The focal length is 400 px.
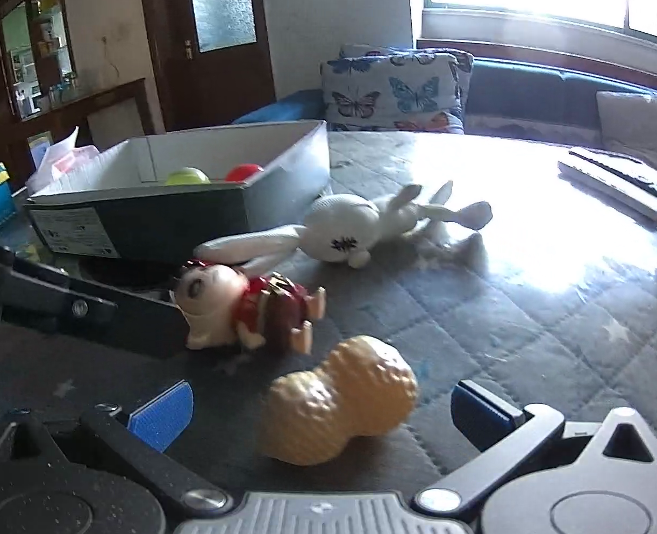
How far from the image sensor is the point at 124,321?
116 millimetres

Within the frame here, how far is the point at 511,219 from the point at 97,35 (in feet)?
9.95

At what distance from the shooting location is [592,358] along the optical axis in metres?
0.20

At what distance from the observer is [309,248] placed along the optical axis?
0.909 ft

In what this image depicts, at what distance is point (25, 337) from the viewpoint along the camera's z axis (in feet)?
0.85

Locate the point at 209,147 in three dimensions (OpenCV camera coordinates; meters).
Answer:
(-0.144, -0.147, 0.462)

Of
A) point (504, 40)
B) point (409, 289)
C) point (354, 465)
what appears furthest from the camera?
point (504, 40)

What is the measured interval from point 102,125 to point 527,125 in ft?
9.17

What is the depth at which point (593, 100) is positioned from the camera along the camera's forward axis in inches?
57.27

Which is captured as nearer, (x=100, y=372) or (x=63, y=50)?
(x=100, y=372)

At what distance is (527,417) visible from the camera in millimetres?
92

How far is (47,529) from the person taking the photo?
37mm

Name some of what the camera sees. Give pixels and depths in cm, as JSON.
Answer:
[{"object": "tissue pack", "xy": [65, 156], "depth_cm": 53.8}, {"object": "grey box", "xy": [192, 207], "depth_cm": 27.8}, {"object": "butterfly cushion", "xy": [391, 89], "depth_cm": 155.3}, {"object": "tan peanut-shaped toy", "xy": [341, 401], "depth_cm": 15.8}, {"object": "white plush rabbit", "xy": [354, 232], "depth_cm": 27.7}]

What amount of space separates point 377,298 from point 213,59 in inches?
100.63

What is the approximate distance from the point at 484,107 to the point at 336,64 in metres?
0.70

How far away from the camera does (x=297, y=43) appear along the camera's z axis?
75.39 inches

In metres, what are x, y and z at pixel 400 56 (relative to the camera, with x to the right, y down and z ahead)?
(0.307, -0.890, 1.512)

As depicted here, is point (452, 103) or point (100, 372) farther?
point (452, 103)
